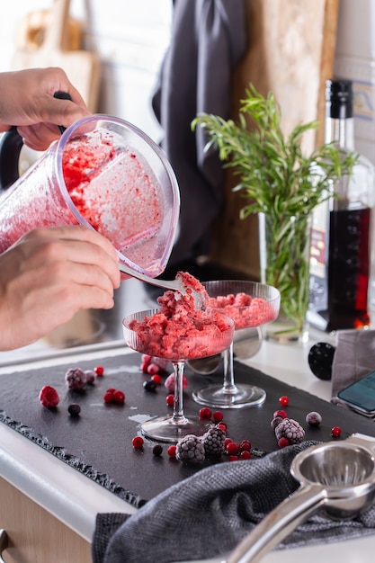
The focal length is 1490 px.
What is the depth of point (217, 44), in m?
1.988
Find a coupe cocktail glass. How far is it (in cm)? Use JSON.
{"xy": [178, 362], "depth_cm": 148.9}
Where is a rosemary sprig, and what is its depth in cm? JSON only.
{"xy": [278, 183], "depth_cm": 175.7}
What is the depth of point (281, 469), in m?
1.362
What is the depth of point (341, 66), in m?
1.909
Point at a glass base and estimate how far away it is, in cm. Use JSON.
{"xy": [230, 396], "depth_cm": 158.7}
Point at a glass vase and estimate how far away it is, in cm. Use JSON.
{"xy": [287, 272], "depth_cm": 177.6}
